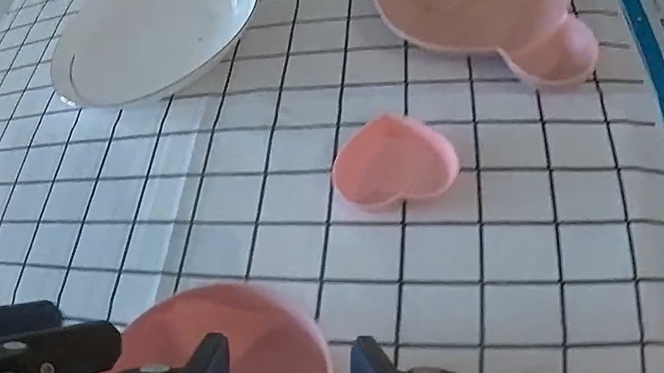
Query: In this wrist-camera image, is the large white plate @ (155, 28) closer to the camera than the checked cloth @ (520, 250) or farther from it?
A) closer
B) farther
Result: B
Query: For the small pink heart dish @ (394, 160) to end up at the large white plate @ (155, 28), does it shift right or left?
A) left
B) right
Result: A
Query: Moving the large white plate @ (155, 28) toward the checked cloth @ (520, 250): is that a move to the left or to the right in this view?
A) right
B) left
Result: A
